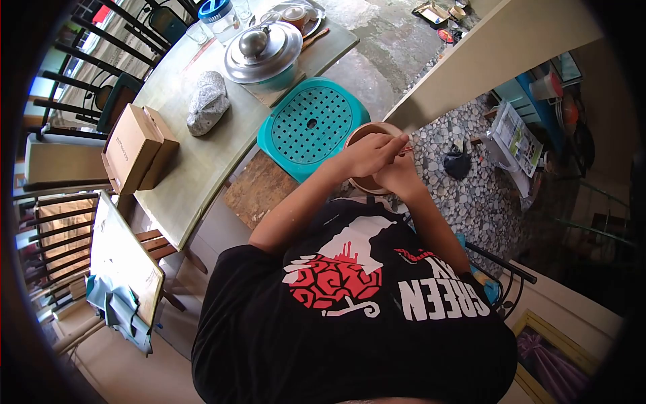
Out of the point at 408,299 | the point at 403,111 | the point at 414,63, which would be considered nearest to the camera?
the point at 408,299

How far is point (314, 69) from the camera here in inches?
25.83

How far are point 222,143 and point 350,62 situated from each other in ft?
4.28

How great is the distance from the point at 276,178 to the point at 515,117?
6.622ft

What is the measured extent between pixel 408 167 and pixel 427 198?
0.07 meters

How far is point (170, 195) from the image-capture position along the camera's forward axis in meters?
0.68

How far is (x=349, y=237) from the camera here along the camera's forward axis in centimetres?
32.3

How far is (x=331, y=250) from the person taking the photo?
30.2 cm

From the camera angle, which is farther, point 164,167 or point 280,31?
point 164,167

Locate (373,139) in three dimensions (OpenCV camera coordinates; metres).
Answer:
(0.067, -0.090, 0.313)

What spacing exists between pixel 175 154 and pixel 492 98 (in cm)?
262.8

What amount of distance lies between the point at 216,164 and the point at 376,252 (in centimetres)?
64.8

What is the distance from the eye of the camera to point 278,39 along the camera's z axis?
469 mm

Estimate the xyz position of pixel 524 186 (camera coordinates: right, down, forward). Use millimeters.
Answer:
(1723, -92, 1225)

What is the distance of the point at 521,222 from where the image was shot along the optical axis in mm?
1608

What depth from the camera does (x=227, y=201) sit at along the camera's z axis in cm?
109.2

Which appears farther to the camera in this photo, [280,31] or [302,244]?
[280,31]

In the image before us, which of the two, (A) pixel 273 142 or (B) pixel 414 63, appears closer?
(A) pixel 273 142

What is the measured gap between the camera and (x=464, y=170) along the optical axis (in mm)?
1521

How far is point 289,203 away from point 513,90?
1.71 meters

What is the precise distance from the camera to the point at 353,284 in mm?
209

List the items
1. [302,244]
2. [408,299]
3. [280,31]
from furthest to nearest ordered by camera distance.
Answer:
[280,31], [302,244], [408,299]

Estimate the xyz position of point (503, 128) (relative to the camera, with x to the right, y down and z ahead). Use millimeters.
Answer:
(1372, -542, 1144)
